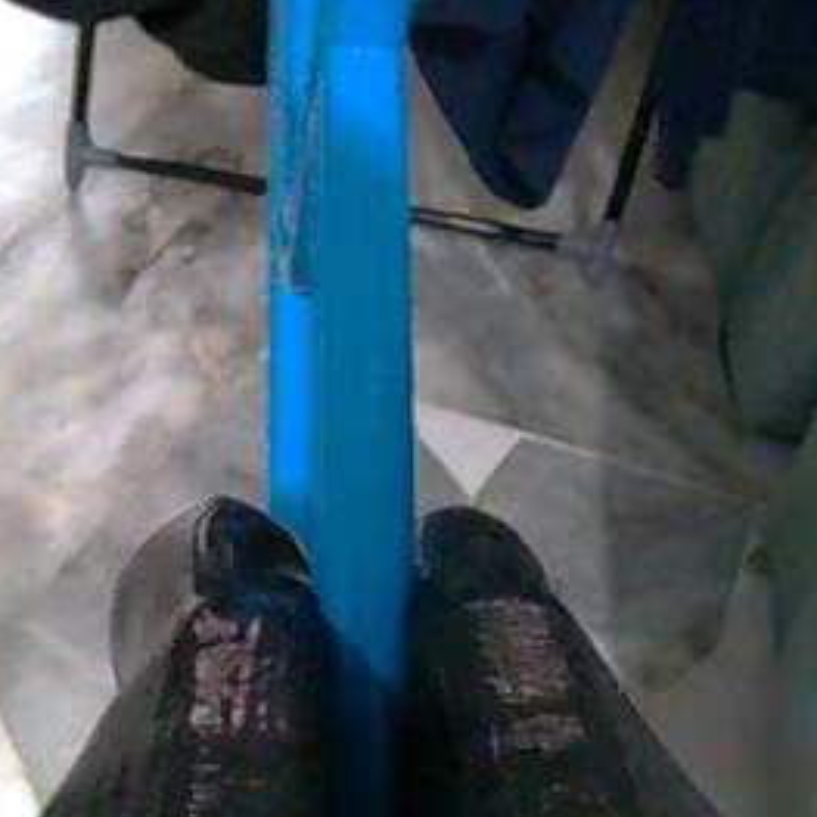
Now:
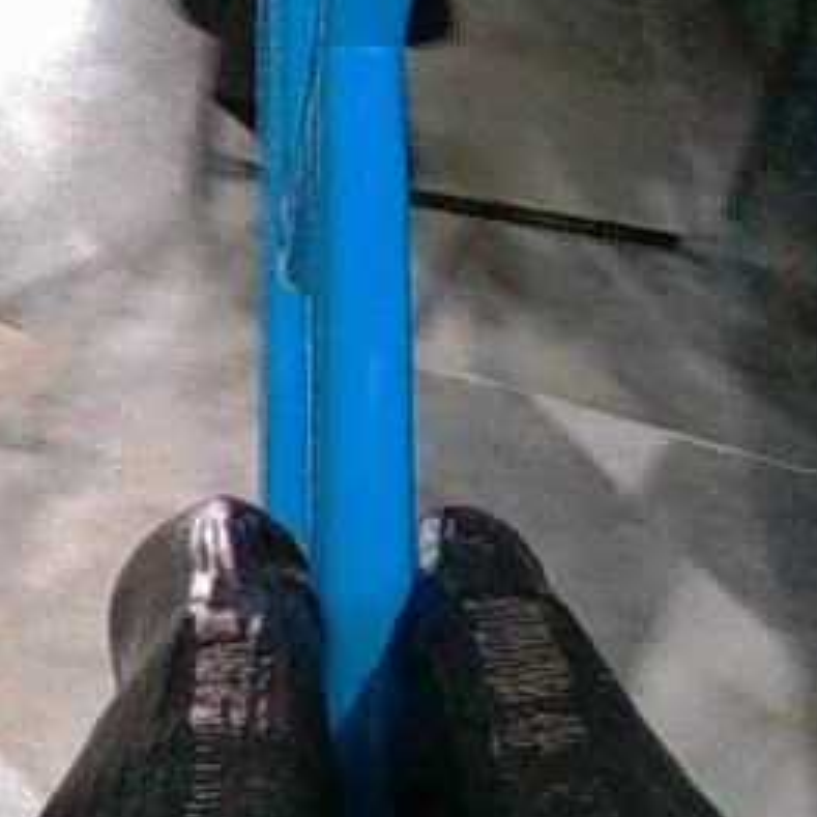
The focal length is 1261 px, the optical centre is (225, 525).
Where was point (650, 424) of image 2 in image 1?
[502, 423]
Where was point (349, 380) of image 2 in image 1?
moved
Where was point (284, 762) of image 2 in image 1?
on the gripper
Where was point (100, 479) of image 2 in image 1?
out of view
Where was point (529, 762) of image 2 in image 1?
on the gripper
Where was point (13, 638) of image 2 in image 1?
out of view
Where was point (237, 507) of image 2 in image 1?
on the gripper
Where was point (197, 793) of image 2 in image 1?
on the gripper
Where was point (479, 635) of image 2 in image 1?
on the gripper
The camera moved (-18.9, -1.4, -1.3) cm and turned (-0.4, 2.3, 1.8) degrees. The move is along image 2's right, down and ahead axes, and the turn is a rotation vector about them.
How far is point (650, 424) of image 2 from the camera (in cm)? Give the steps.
In image 1: (502, 423)
Lens distortion: small
With the camera's turn undone = (502, 423) rotated by (0.4, -2.3, -1.8) degrees = (446, 407)
Parallax in x = 446 − 650 = -204 px
Pixels from centre = 446 − 225 = 221 px
Depth = (focal length × move right − pixels from centre × move ahead) / parallax = (1261 × (-18.9) − 221 × (-1.3)) / (-204) = (-23832.9 − (-287.3)) / (-204) = -23545.6 / (-204) = 115.4 cm
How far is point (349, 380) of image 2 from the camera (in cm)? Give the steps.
In image 1: it moved, so can't triangulate
Depth by eye ≈ 8.7 cm
